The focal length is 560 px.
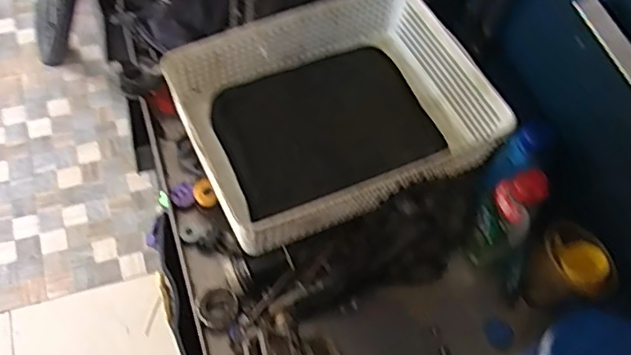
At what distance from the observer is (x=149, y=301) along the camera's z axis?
1485 millimetres

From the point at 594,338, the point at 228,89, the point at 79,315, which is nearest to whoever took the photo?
the point at 594,338

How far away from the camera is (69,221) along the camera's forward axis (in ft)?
5.021

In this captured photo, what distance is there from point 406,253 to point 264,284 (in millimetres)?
158

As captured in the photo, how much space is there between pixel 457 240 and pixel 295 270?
18.7 centimetres

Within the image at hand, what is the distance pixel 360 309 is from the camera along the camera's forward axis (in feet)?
2.084

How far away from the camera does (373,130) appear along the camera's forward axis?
65.8 cm

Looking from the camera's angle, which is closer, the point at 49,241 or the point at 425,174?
the point at 425,174

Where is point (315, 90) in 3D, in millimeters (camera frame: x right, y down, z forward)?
(0, -104, 679)

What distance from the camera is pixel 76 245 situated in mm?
1500

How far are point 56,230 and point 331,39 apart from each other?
1124 millimetres

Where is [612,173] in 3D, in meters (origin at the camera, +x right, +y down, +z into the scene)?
(0.313, -0.004, 0.623)

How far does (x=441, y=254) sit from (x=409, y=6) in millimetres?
313

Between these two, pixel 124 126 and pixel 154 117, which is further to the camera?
pixel 124 126

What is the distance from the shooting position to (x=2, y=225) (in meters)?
1.492

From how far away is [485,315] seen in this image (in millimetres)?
664

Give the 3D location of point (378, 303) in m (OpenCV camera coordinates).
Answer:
(0.071, 0.144, 0.644)

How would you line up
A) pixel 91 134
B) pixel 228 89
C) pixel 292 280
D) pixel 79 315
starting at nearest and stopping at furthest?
1. pixel 292 280
2. pixel 228 89
3. pixel 79 315
4. pixel 91 134

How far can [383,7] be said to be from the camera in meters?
0.738

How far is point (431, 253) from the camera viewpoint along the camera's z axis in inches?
25.32

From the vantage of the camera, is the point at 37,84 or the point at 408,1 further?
the point at 37,84

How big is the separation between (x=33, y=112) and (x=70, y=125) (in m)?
0.135

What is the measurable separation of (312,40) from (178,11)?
0.199m
